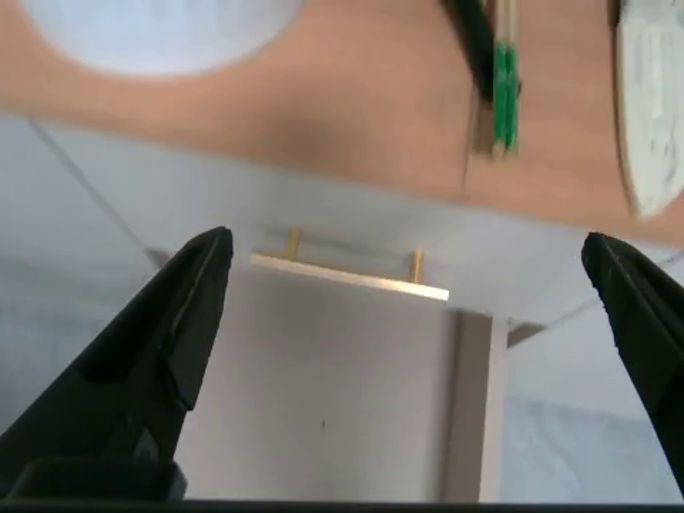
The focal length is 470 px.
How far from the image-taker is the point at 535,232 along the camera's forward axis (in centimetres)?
31.4

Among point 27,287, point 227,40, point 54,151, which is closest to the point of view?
point 227,40

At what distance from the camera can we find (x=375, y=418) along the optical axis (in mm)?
581

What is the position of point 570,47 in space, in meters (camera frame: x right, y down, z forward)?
(0.150, -0.137, 0.295)

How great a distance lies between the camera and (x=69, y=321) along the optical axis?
1.02 meters

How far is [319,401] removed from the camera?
58.4 centimetres

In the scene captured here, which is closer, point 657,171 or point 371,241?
point 657,171

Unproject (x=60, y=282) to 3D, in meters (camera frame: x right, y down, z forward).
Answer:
(-0.400, 0.038, 0.695)

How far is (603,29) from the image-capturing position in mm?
302

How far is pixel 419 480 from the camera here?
1.827 ft

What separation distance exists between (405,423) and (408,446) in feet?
0.09

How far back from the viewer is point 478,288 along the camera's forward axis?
429mm

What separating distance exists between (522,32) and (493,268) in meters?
0.18

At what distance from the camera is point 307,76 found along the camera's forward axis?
267 mm

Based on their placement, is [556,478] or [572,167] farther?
[556,478]

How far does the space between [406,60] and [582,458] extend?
3.107 feet

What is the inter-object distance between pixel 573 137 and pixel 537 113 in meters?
0.03
